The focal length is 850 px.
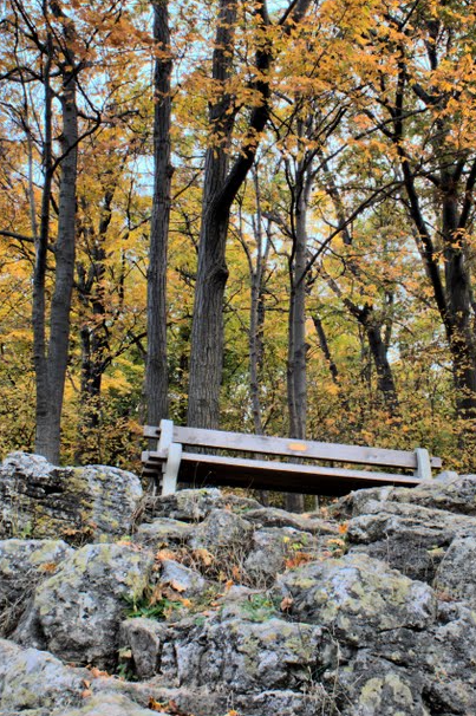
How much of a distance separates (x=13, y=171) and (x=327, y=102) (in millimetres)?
4912

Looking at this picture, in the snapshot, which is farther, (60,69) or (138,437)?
(138,437)

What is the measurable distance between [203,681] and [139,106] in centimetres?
1152

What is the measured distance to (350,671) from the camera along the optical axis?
3682 mm

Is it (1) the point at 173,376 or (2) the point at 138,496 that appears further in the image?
(1) the point at 173,376

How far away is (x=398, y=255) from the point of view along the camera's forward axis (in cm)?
1843

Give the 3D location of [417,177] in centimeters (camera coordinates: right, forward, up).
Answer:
(335, 1547, 336)

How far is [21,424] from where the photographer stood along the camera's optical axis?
1230 cm

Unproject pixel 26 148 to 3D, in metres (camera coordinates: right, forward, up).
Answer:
(-3.03, 12.16, 3.01)

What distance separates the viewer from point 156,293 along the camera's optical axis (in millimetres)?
12180

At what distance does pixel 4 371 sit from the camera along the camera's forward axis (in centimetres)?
1266

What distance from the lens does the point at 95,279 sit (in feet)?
53.5

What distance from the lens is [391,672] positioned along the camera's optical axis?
3658 mm

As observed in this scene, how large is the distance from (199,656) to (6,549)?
4.51ft

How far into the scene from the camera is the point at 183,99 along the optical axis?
10596 millimetres

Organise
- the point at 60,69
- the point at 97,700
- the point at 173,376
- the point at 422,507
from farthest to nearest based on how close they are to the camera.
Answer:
the point at 173,376, the point at 60,69, the point at 422,507, the point at 97,700

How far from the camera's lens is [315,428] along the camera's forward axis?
16.4 m

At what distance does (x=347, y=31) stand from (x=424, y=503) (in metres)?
6.88

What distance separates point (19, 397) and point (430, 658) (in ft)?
30.5

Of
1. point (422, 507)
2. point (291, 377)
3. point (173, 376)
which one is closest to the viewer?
point (422, 507)

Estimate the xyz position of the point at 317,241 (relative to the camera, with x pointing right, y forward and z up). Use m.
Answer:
(1.58, 16.74, 2.32)

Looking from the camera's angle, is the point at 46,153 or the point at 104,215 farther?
the point at 104,215

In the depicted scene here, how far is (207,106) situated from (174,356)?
9377 mm
